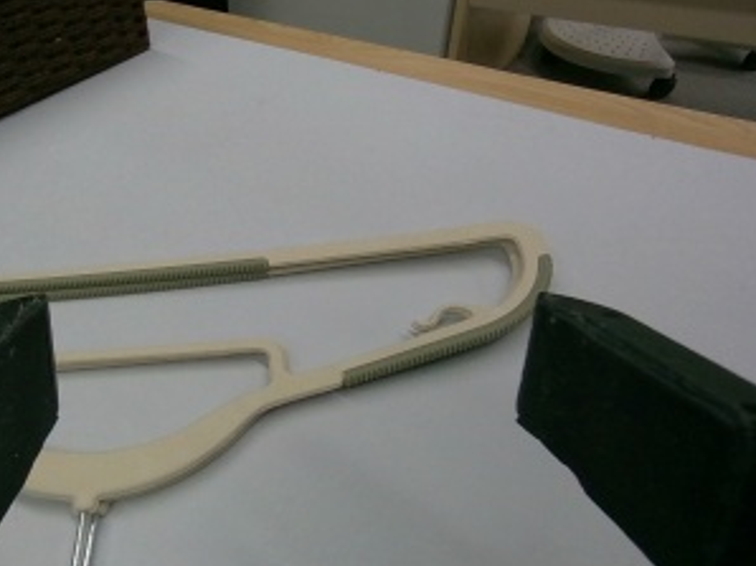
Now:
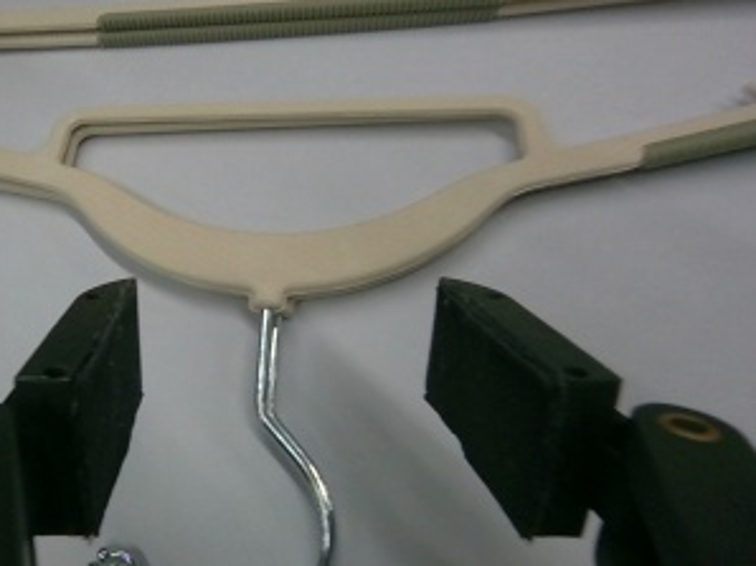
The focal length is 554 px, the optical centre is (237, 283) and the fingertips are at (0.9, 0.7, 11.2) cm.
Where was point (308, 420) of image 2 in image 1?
out of view
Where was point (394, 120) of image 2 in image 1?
[189, 358]
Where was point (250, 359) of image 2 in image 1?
[70, 552]
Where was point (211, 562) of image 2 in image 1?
out of view
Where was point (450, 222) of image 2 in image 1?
[216, 434]
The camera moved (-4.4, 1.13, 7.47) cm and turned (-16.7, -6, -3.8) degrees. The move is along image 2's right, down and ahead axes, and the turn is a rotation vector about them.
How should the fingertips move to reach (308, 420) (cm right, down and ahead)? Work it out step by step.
In image 1: out of view, so can't triangulate
Depth ≈ 13.1 cm
Right of the camera = (x − centre x) × depth / focal length = (308 − 237) × 13.1 / 554 = 1.7 cm
Down from the camera = (y − centre y) × depth / focal length = (420 − 283) × 13.1 / 554 = 3.2 cm
From the fingertips = (right, down, depth) − fingertips = (1.7, 3.2, 13.1) − (0.9, 0.7, 11.2) = (0.8, 2.5, 1.9) cm
Is that point where the fingertips would close? no
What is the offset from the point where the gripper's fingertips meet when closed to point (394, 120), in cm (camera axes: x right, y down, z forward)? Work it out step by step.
In image 1: (189, 358)
Lens distortion: small
Without the rotation = (189, 358) rotated by (16.7, 6, 3.8) degrees = (248, 194)
Shift in x = 248 − 394 = -146 px
Pixels from centre = 248 − 237 = 11 px
Depth = (focal length × move right − pixels from centre × move ahead) / shift = (554 × (-4.4) − 11 × 7.47) / (-146) = (-2437.6 − 82.17) / (-146) = -2519.77 / (-146) = 17.3 cm
Right of the camera = (x − centre x) × depth / focal length = (394 − 237) × 17.3 / 554 = 4.9 cm
Down from the camera = (y − centre y) × depth / focal length = (120 − 283) × 17.3 / 554 = -5.1 cm
From the fingertips = (right, down, depth) − fingertips = (4.9, -5.1, 17.3) − (0.9, 0.7, 11.2) = (4.0, -5.8, 6.1) cm
Is that point where the fingertips would close? no
